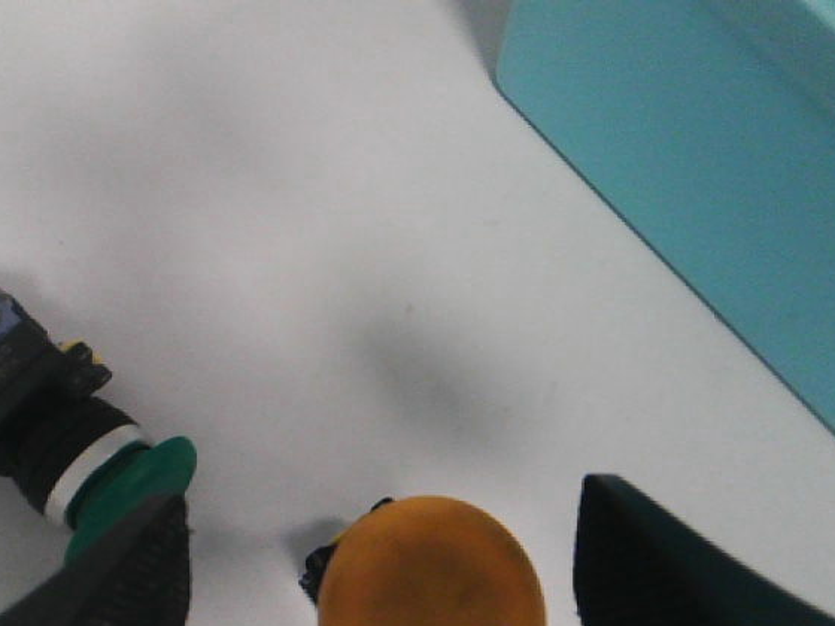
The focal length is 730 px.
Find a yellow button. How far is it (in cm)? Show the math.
Pixel: (431, 607)
Edges: (318, 605), (543, 605)
Size in pixels = 543 - 318 = 225 px
True size ≈ 3.9 cm
Distance from the camera = focal length × true size / size in pixels = 730 × 3.9 / 225 = 12.7 cm
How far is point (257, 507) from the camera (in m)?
0.21
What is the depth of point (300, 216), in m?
0.24
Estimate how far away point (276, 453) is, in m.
0.21
